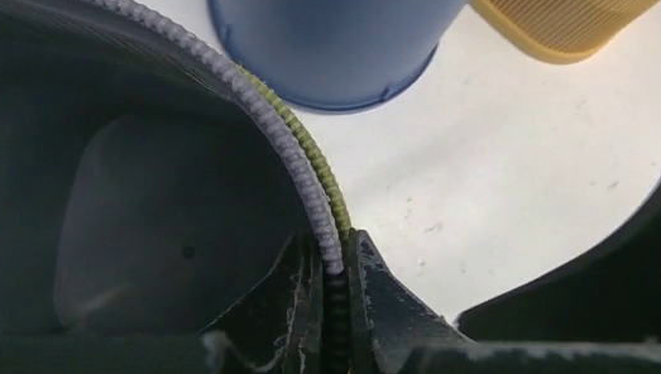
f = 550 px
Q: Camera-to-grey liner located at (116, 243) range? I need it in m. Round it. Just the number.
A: 0.22
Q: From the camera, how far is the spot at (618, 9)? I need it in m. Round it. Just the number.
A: 0.48
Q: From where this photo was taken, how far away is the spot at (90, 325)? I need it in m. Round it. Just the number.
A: 0.22
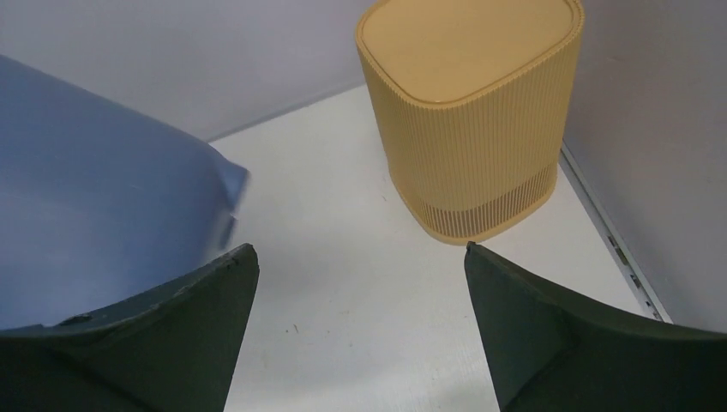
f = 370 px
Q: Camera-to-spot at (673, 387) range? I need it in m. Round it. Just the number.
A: 0.05
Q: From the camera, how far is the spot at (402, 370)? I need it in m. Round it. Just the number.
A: 0.53
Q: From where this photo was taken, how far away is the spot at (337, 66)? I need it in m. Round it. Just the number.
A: 0.79
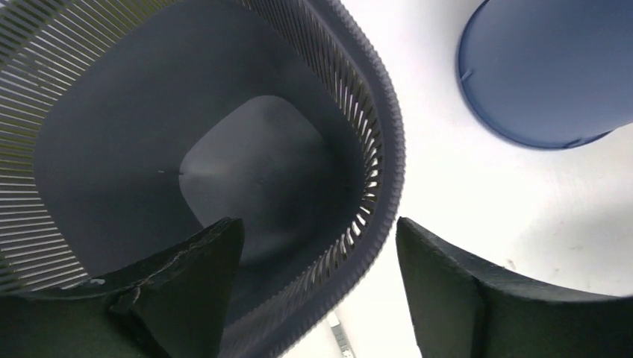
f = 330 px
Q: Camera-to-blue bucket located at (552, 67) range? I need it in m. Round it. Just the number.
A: 0.31
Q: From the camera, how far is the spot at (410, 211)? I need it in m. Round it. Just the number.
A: 0.46
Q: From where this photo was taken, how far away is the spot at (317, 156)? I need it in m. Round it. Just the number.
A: 0.42
